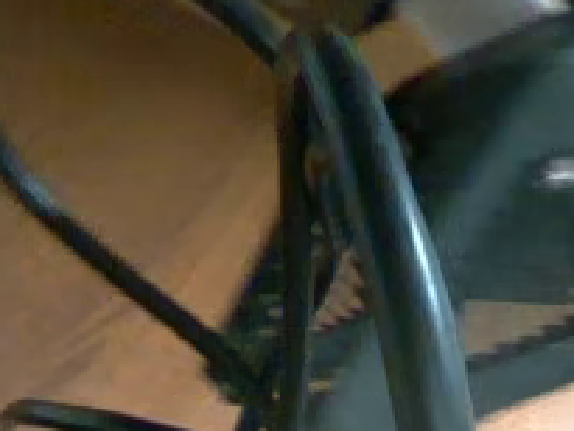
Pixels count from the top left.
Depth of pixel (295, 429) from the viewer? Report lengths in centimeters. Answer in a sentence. From where the picture was taken, pixel (295, 429) is about 16.9 centimetres away.
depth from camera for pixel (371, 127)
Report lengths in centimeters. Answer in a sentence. From where the picture was taken, pixel (371, 127) is about 8.9 centimetres away.
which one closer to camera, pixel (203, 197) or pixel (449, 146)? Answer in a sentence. Between pixel (203, 197) and pixel (449, 146), the one that comes first in depth is pixel (449, 146).
